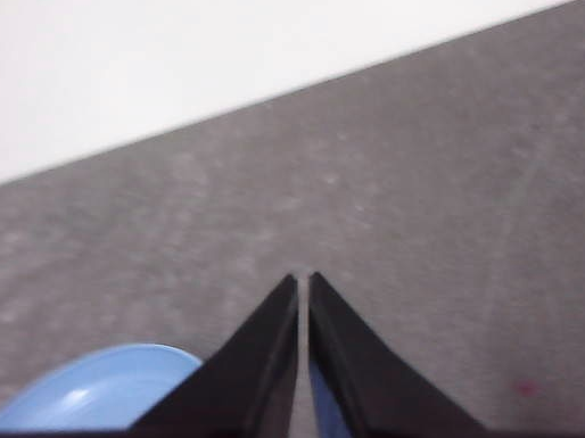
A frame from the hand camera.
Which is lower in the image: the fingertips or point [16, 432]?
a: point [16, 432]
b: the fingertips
a: point [16, 432]
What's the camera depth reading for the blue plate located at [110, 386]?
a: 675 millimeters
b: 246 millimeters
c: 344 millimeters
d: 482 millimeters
c: 344 millimeters
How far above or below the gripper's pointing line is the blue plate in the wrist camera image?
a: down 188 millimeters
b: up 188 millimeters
a: down 188 millimeters
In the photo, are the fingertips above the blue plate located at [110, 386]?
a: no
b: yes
b: yes
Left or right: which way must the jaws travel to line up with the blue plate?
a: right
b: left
b: left
